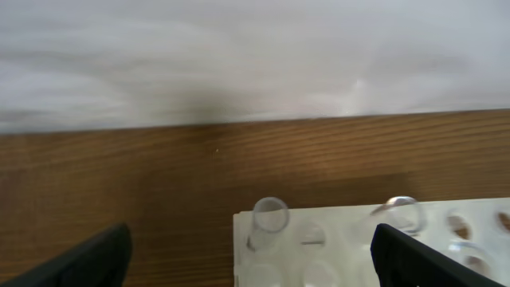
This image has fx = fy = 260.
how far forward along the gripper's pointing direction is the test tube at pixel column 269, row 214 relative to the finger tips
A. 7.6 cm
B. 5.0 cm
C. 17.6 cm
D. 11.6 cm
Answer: B.
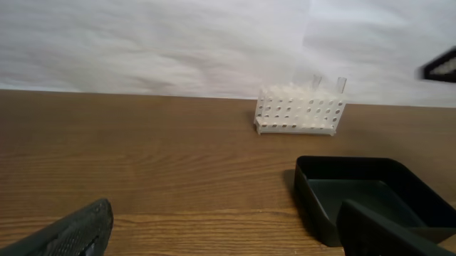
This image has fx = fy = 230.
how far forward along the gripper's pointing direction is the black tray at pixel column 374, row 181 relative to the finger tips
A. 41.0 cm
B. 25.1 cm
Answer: B.
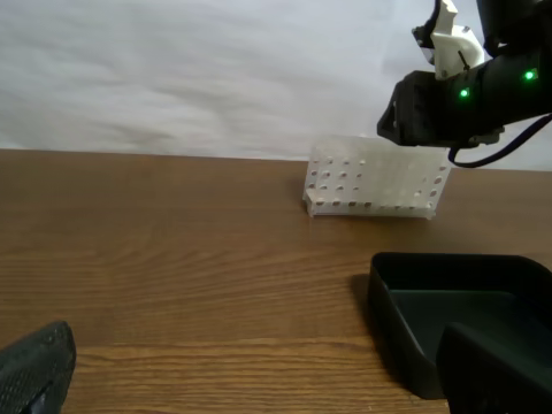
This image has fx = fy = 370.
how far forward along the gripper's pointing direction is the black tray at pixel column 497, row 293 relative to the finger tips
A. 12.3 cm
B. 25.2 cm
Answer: B.
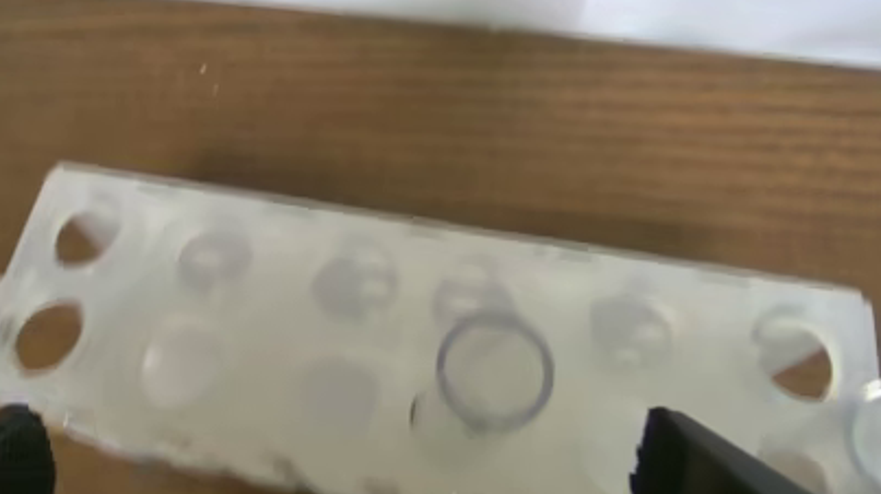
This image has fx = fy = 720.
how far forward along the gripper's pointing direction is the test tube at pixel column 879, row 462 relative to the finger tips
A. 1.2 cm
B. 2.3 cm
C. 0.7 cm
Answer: B.
